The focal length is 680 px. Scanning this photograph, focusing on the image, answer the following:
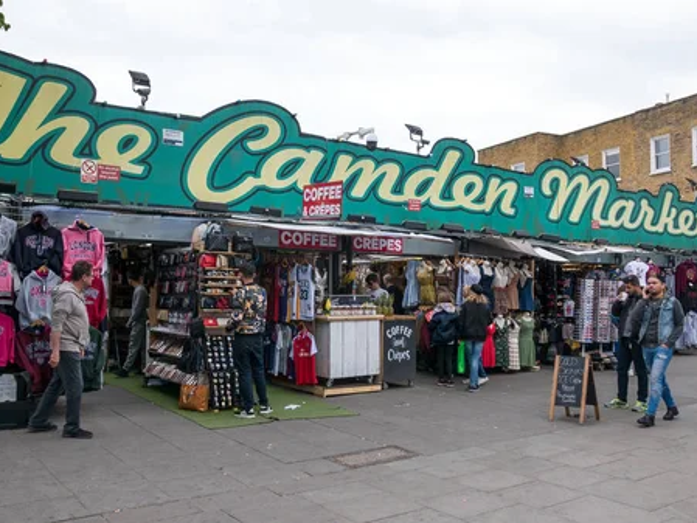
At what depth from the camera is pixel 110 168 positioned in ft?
32.2

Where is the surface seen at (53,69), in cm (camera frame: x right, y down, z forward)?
(-405, -264, 915)

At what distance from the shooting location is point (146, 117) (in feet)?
33.3

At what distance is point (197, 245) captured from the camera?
8.96 metres

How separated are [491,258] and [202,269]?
6454 mm

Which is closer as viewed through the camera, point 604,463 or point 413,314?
point 604,463

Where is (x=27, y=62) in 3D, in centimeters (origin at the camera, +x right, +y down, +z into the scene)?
(-430, -266, 891)

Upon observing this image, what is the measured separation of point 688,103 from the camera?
26.8 m

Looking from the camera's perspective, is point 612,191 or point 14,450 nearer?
point 14,450

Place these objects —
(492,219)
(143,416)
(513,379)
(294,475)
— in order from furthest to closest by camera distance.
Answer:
(492,219) → (513,379) → (143,416) → (294,475)

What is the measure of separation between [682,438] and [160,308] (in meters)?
6.99

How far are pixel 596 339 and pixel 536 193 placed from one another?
13.3 feet

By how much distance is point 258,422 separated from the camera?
8.07 meters

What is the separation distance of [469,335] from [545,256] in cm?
279

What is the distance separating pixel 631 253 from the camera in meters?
14.8

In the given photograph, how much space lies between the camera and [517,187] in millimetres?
15662

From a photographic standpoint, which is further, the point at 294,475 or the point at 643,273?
the point at 643,273

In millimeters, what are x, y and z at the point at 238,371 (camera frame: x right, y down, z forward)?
(-1352, 1350, 8279)

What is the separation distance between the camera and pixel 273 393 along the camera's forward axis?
1021 cm

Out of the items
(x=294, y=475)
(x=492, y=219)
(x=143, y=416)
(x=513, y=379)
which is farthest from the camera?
(x=492, y=219)

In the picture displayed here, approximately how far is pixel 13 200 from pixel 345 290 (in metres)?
5.31

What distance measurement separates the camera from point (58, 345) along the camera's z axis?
6.86 meters

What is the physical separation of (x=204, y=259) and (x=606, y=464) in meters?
5.19
